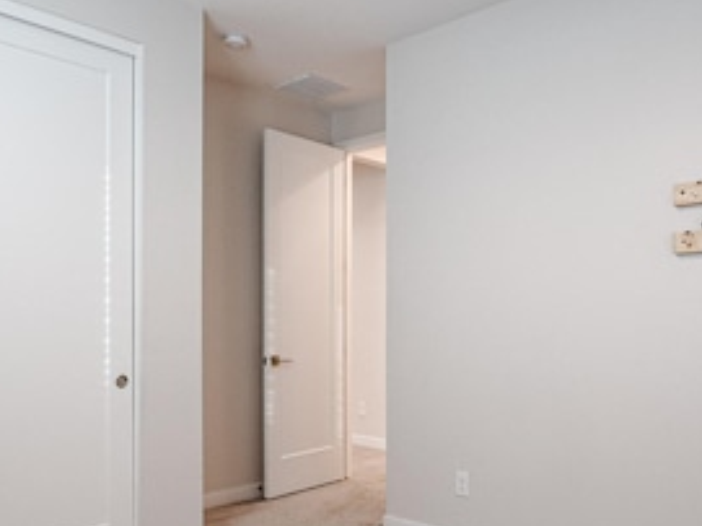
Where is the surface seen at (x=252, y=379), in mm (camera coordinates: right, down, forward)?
(-645, 780, 4511)

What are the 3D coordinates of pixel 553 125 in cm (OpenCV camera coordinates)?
(91, -61, 325)

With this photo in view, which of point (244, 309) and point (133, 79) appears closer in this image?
point (133, 79)

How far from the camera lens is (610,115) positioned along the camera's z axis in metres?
3.06

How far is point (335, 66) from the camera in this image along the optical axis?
4.27 m

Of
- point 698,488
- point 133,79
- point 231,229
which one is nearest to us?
point 698,488

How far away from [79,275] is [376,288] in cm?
395

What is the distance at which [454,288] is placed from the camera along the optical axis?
3556mm

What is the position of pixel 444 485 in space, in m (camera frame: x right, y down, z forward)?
(0.48, 1.16, 3.51)

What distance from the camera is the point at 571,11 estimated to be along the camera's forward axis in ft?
10.6

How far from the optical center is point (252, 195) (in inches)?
182

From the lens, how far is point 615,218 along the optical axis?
3.01 m

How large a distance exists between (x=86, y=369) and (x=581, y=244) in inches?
87.2

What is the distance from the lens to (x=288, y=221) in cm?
455

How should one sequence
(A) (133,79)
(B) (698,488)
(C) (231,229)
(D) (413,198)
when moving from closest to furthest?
(B) (698,488) → (A) (133,79) → (D) (413,198) → (C) (231,229)

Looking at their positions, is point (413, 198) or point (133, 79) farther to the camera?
point (413, 198)

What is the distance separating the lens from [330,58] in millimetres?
4152

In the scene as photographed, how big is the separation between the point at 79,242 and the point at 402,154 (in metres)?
1.77

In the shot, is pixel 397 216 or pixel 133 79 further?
pixel 397 216

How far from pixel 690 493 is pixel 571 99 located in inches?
68.5

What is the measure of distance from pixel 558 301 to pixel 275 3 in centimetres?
193

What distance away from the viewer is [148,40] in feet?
10.7

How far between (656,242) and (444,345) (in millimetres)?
1158
